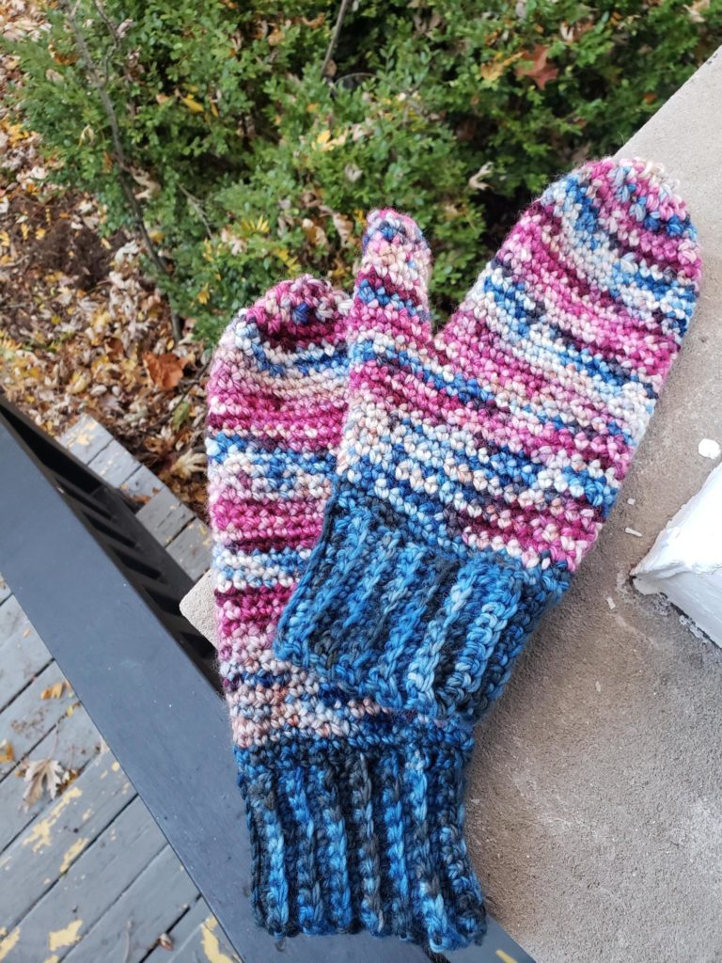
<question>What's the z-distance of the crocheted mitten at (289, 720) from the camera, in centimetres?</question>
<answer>40.0 cm</answer>
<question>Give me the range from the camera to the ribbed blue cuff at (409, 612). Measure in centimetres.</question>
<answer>38.7 cm</answer>
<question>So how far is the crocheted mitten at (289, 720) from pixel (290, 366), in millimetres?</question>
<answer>161 mm</answer>
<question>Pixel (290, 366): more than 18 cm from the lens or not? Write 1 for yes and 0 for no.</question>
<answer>1</answer>
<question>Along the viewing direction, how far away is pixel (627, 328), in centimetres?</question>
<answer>43.0 cm</answer>
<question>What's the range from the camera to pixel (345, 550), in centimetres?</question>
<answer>39.9 cm</answer>
